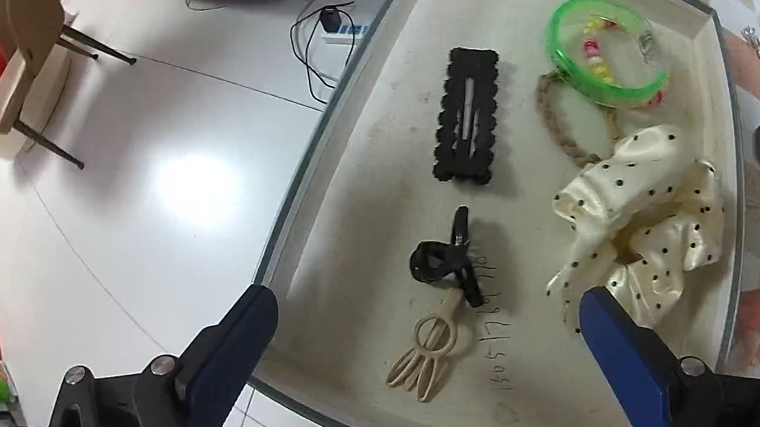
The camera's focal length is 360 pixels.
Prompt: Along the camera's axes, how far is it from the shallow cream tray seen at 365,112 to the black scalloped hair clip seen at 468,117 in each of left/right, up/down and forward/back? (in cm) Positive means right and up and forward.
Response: [+5.4, -0.6, -1.5]

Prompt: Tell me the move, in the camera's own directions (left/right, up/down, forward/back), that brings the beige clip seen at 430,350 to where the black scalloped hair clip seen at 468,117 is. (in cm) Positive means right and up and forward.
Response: [+1.9, +10.5, +3.2]

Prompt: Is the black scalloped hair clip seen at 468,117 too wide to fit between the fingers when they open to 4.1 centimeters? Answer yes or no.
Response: No

